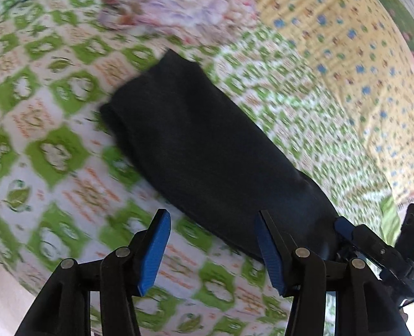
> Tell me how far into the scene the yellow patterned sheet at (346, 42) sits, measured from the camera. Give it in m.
The depth is 0.401 meters.
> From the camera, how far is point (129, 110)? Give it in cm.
It's 12.4 centimeters away.
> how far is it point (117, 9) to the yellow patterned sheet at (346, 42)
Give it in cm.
Straight line: 61.0 centimeters.
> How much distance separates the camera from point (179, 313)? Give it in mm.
About 125 millimeters from the camera.
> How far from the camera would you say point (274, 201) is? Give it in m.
The camera is 0.213 meters from point (274, 201).
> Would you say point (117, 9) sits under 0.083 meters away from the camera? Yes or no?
No.
